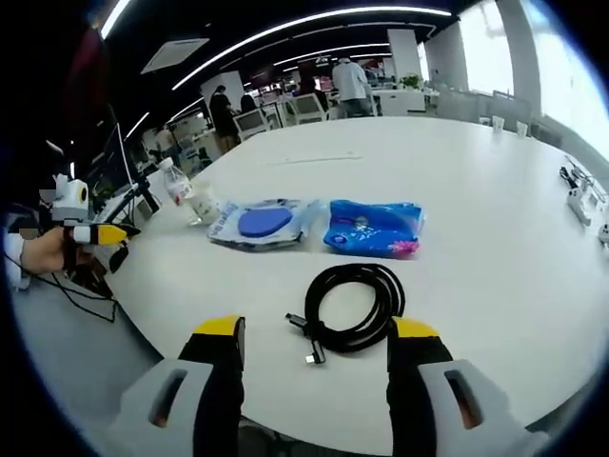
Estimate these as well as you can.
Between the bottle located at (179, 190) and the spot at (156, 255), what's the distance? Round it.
~17 cm
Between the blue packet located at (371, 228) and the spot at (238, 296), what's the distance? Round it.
~21 cm
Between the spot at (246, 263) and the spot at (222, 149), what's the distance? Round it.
~428 cm
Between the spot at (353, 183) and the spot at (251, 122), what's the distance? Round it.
~280 cm
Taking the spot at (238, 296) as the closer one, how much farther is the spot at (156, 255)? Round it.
The spot at (156, 255) is farther by 13 cm.
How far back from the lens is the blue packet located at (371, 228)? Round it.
I'd say 28 cm.
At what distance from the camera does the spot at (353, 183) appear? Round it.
Depth: 41 cm.
